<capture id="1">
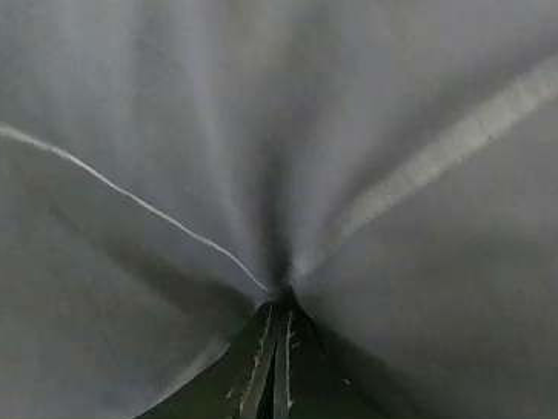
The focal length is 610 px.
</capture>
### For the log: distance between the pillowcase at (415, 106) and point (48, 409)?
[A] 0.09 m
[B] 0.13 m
[B] 0.13 m

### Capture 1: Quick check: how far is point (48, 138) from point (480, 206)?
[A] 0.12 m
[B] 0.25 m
[A] 0.12 m

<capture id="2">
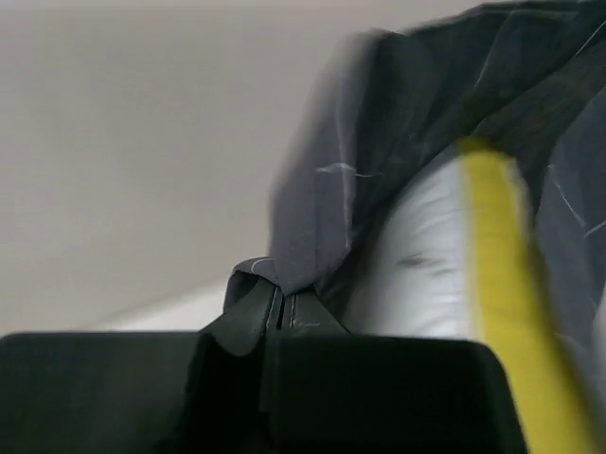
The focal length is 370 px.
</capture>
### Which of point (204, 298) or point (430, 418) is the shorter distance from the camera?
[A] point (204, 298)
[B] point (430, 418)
[B] point (430, 418)

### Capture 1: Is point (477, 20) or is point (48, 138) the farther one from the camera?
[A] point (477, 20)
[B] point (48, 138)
[B] point (48, 138)

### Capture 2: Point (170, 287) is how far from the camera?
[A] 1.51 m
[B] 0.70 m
[B] 0.70 m

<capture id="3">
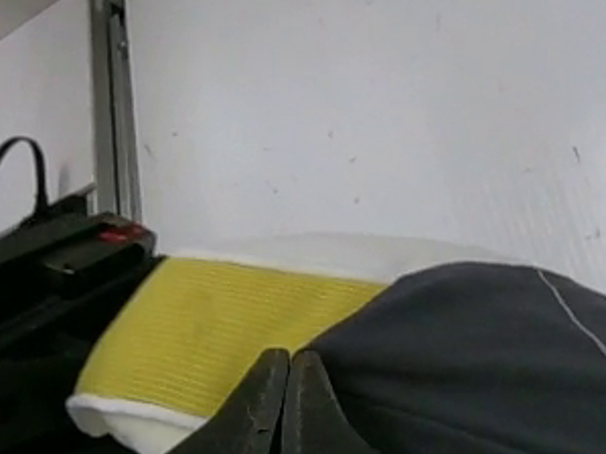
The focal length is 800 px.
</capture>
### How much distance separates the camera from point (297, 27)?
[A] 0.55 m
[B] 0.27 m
[A] 0.55 m

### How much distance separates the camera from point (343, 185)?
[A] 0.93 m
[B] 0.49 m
[B] 0.49 m

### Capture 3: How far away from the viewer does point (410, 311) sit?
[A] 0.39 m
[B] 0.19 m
[B] 0.19 m

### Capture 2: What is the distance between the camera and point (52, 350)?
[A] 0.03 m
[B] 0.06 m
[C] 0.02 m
[A] 0.03 m

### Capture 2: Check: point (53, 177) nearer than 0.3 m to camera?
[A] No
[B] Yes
[A] No

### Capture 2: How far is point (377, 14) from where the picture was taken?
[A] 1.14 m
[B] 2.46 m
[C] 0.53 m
[C] 0.53 m

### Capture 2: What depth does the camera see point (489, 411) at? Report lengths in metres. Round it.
0.03 m.

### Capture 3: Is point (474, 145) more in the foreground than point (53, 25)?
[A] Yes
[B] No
[A] Yes

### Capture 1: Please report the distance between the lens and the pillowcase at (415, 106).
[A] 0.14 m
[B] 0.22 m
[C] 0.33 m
[A] 0.14 m

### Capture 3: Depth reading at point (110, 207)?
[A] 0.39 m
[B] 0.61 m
[B] 0.61 m

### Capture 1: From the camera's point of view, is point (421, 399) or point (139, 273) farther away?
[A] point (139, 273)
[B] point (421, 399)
[A] point (139, 273)

